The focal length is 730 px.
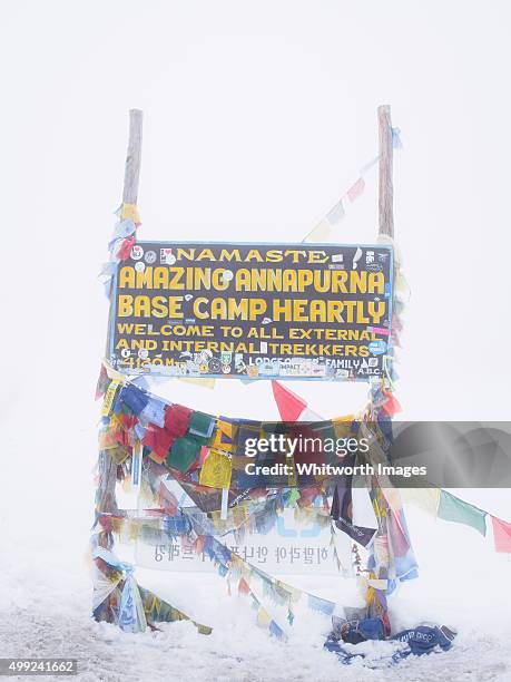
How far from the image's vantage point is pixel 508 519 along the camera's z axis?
26.5 feet

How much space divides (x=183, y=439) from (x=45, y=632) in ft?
5.56

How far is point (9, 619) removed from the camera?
5.43 meters

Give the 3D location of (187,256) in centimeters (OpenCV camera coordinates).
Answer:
(-51, -63, 546)

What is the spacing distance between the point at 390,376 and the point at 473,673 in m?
2.10

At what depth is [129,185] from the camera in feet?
18.1

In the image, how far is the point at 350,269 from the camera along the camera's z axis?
5.42 m

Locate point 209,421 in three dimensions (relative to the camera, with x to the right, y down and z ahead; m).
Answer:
(-0.34, 0.60, 5.48)

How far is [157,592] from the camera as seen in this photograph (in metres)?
5.55

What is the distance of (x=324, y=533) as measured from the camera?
217 inches

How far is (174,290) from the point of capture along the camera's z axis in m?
5.47

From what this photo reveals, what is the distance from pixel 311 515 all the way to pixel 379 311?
63.5 inches

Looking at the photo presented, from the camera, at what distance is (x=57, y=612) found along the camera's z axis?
5.55 m

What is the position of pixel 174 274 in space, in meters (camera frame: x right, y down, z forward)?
(-0.61, -0.50, 5.47)

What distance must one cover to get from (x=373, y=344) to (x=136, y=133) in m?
2.40

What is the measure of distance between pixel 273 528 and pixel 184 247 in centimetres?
222

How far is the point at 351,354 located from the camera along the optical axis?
5387mm

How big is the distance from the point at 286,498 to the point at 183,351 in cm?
135
